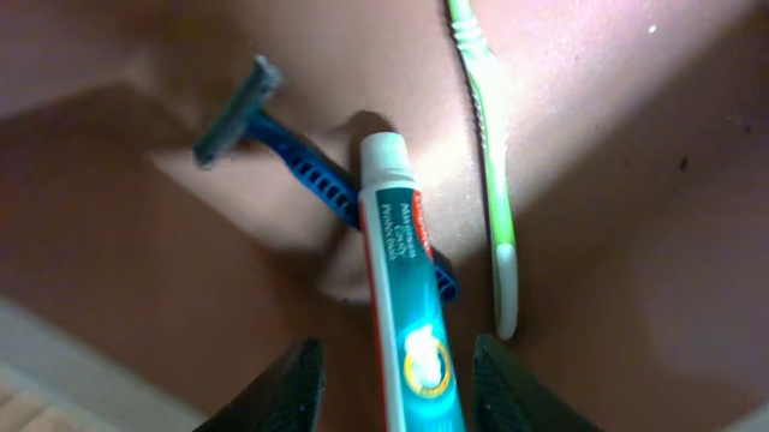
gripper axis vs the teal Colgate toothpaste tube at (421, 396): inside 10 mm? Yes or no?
no
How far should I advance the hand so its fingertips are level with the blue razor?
63 mm
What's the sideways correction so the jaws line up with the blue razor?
49 mm left
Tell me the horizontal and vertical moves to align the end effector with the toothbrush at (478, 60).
32 mm right and 62 mm up
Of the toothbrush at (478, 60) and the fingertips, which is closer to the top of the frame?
the toothbrush at (478, 60)
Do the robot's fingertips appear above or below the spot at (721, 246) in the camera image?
below
